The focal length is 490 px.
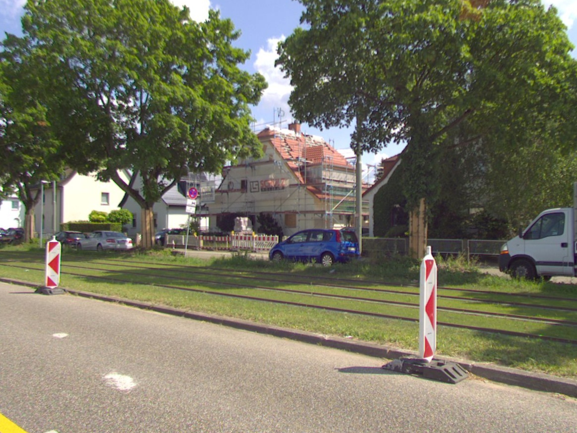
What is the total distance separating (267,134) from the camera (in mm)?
41848

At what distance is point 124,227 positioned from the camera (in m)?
55.8

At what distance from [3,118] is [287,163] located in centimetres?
2077

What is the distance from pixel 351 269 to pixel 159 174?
16719mm

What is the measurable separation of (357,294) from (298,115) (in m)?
8.54

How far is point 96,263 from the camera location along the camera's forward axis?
23.2 metres

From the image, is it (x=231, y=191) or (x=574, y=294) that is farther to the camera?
(x=231, y=191)

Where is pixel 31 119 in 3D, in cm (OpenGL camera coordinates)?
(-1817, 665, -3554)

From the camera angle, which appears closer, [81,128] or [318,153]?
[81,128]

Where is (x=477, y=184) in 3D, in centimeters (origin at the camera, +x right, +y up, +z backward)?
(913, 152, -2366)

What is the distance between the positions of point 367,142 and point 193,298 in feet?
35.8

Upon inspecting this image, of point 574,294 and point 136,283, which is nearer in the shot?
point 574,294

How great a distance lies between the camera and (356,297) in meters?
10.9

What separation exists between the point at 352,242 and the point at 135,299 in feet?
34.7

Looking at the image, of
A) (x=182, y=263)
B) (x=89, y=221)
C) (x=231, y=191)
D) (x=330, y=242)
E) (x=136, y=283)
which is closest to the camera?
(x=136, y=283)

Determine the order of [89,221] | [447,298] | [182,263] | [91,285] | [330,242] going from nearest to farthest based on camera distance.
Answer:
[447,298]
[91,285]
[330,242]
[182,263]
[89,221]

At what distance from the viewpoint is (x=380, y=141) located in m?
21.5

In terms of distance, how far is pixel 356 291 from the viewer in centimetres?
1212

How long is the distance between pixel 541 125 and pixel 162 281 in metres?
11.7

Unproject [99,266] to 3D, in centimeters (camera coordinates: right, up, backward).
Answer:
(-799, -205, -2125)

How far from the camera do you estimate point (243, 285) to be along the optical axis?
44.8 feet

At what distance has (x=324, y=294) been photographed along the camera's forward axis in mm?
11308

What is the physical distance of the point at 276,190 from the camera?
38.5 m
